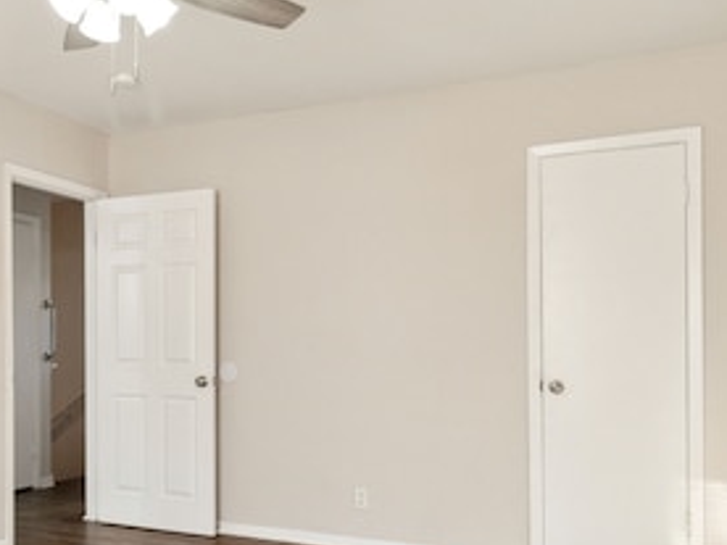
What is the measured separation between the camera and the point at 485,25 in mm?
3843

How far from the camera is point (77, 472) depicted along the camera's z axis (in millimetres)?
6499

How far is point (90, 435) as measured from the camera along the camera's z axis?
16.0ft

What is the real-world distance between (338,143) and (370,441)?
1711mm

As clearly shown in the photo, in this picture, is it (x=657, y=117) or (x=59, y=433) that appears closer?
(x=657, y=117)

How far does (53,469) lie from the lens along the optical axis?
628 centimetres

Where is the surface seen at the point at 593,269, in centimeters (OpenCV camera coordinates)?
(110, 1, 432)

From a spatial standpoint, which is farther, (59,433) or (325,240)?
(59,433)

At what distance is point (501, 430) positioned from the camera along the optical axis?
435 centimetres

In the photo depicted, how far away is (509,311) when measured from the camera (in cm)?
441

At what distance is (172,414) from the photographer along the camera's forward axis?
475 cm

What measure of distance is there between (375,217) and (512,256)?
77cm

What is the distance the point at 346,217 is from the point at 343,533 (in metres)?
1.82

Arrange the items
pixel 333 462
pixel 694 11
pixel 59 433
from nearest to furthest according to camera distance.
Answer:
pixel 694 11 → pixel 333 462 → pixel 59 433

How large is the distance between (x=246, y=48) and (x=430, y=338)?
5.89ft

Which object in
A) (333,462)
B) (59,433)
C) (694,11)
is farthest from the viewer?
(59,433)

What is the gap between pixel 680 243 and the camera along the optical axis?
4.22m

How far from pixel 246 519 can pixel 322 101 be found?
2.51 m

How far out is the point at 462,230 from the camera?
4.52m

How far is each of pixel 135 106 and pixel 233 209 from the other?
84 centimetres

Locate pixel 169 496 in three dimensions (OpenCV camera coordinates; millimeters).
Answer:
(-1191, 1385, 4708)

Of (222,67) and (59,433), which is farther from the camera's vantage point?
(59,433)

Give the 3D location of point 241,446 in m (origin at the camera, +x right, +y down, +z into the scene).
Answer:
(-0.75, 1.06, 4.76)
